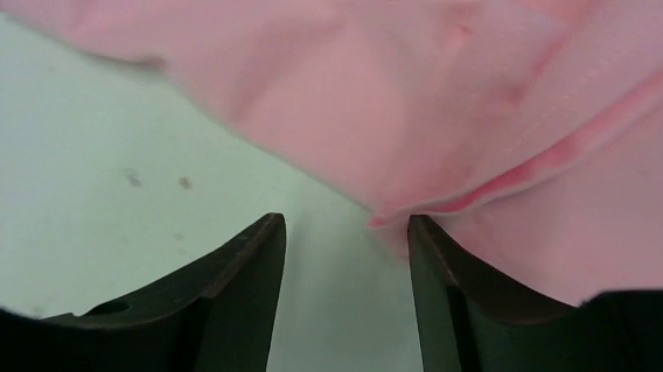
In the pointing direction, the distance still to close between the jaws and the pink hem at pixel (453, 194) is 0.4 inches.
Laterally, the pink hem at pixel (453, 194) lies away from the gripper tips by 1.4 inches right.
